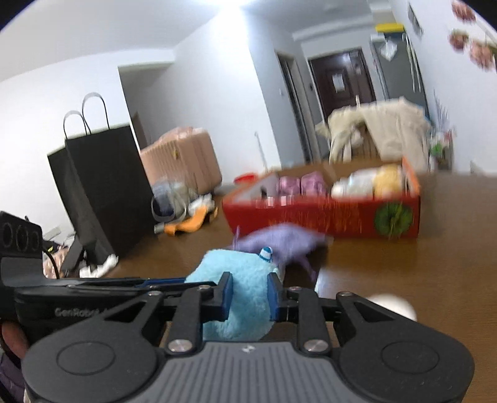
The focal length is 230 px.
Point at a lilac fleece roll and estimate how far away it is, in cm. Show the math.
Pixel: (313, 185)
Edge pixels: (301, 185), (325, 182)
Size in pixels = sqrt((325 - 301)^2 + (185 - 182)^2) = 24 px
Actual size ≈ 5.4 cm
Distance from the camera = focal length * actual size / size in pixels = 230 * 5.4 / 24 = 51.8 cm
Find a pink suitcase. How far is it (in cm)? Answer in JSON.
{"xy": [183, 156], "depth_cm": 68.8}
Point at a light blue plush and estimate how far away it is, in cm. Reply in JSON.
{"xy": [247, 323], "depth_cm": 13.5}
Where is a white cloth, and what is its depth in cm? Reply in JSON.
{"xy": [397, 125], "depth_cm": 82.6}
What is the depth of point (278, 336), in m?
0.199
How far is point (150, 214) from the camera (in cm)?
64.9
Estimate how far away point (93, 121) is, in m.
2.122
